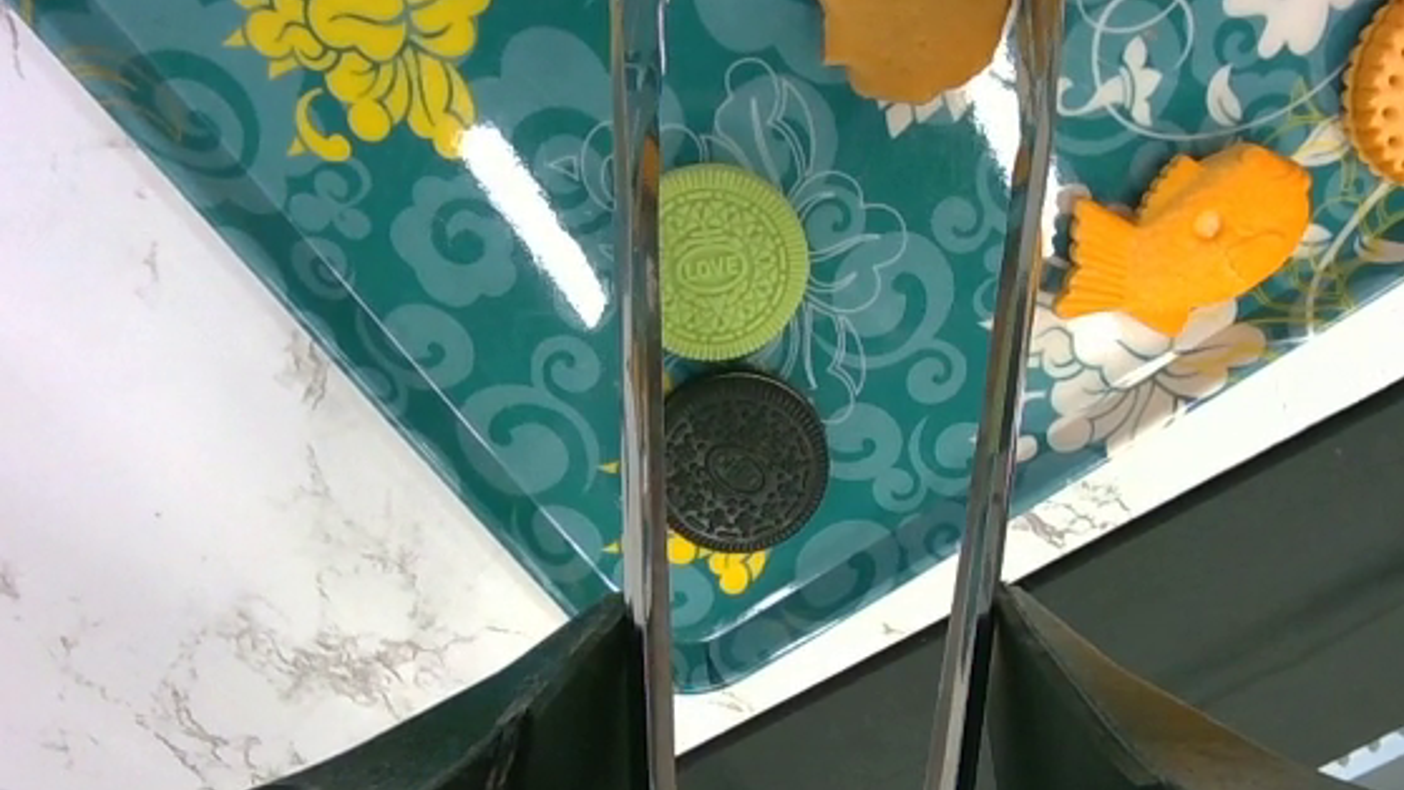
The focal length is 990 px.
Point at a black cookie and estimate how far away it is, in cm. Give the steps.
Position in the image: (746, 444)
Opposite edges: (746, 371), (746, 552)
Size in pixels = 552 − 371 = 181 px
Real size ≈ 4.7 cm
Distance = focal length × real size / size in pixels = 990 × 4.7 / 181 = 25.7 cm
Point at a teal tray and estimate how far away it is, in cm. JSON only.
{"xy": [378, 106], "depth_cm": 20.9}
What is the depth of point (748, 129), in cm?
22.0
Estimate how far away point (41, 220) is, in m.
0.215
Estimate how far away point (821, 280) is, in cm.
23.6
